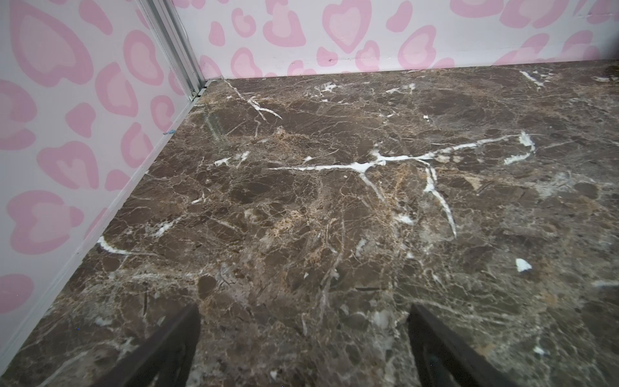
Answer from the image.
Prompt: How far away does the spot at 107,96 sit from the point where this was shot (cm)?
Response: 29.3 centimeters

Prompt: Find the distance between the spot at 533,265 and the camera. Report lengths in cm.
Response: 15.6 centimeters

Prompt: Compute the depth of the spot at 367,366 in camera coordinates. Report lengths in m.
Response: 0.134 meters

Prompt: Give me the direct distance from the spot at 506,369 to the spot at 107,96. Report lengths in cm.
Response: 47.1 centimeters

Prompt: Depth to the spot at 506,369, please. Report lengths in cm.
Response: 12.6 centimeters

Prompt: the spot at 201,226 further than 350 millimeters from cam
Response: no

